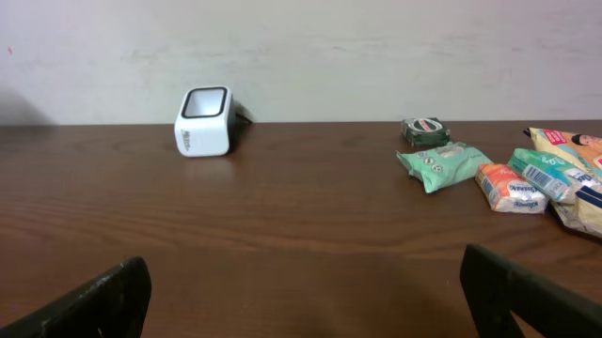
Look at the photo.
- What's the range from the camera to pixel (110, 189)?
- 45.4 cm
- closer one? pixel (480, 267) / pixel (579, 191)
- Pixel (480, 267)
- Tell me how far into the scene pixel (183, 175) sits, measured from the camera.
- 47.8 cm
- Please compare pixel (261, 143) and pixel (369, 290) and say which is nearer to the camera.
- Pixel (369, 290)
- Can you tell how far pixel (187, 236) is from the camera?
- 35.7 cm
